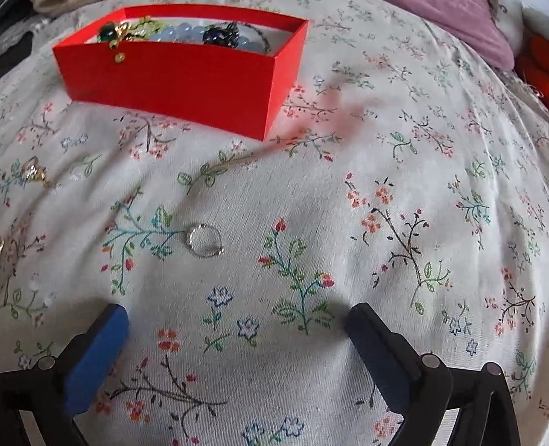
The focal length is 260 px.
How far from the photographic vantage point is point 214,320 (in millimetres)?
100

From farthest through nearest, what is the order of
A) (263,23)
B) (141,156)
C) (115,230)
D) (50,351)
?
(263,23), (141,156), (115,230), (50,351)

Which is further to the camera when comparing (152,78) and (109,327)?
(152,78)

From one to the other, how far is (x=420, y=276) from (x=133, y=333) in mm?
139

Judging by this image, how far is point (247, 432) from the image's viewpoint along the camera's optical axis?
7.7 centimetres

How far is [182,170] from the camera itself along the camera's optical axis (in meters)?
0.138

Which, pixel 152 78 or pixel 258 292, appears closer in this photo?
pixel 258 292

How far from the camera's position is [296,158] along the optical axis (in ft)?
0.465

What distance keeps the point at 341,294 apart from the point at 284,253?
32 mm

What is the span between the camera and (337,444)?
0.076 m

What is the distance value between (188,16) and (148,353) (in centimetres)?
24.7

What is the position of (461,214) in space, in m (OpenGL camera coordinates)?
(0.128, 0.007, -0.145)

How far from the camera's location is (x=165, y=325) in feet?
0.313

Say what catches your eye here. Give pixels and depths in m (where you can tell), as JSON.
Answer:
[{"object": "charm", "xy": [34, 173], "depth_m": 0.122}, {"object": "red box", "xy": [179, 79], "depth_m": 0.129}, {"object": "silver ring", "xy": [205, 240]}]

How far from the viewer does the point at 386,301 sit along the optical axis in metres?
0.113

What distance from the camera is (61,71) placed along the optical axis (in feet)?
0.433

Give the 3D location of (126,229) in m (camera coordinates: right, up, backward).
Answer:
(-0.073, -0.003, -0.115)

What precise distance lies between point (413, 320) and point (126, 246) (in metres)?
0.143
